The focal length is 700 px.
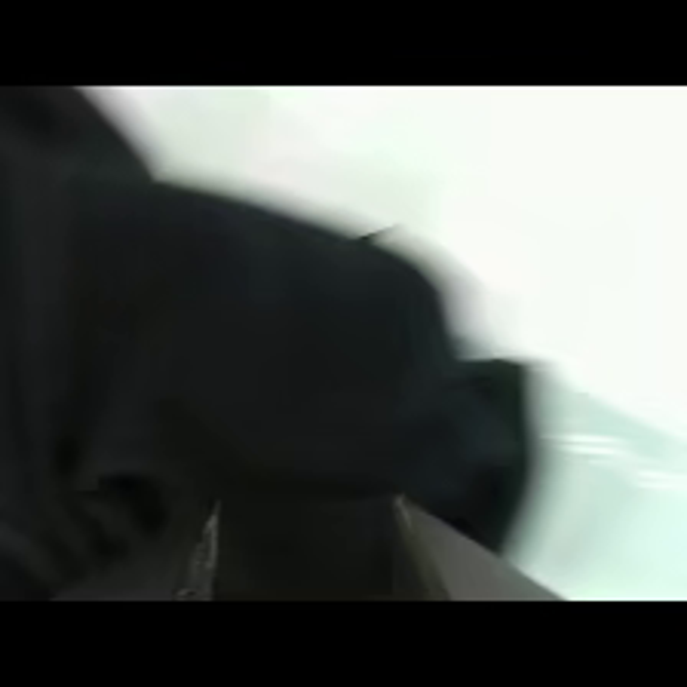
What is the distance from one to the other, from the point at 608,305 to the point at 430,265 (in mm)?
70

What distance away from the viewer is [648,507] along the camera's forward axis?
290 millimetres

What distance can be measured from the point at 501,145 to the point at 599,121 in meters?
0.04

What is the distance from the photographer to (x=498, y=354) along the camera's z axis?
0.929 ft

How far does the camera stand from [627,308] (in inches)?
10.67

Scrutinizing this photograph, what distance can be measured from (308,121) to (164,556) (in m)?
0.19

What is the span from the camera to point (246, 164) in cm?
28.6

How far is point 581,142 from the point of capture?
26.0 centimetres

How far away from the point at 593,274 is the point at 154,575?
8.20 inches

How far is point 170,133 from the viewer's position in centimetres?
29.0

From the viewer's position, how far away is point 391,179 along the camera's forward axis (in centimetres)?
27.7

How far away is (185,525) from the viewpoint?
17.1cm

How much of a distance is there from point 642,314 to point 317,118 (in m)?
0.15

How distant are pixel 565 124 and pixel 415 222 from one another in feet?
0.21

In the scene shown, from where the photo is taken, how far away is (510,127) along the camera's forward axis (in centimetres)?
26.4

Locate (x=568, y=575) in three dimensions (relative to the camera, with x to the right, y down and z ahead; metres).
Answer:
(0.117, 0.084, 0.304)

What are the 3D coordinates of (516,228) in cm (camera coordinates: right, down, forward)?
(8.4, -5.9, 27.2)

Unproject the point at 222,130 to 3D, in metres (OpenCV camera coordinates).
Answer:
(-0.031, -0.102, 0.286)
